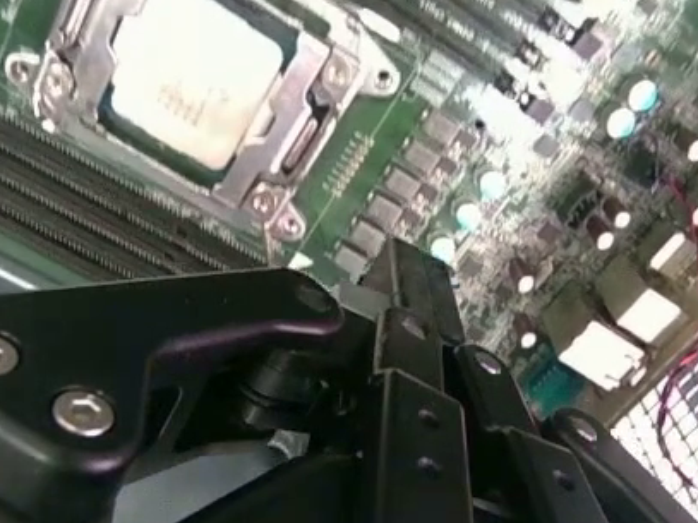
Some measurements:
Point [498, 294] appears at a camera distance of 23.8 cm.
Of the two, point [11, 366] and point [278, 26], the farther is point [278, 26].
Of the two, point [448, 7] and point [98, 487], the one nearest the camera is point [98, 487].
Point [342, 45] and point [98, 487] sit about 16.3 cm from each other.
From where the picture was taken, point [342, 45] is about 20.4 cm away.
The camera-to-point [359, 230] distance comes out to 22.3 cm.
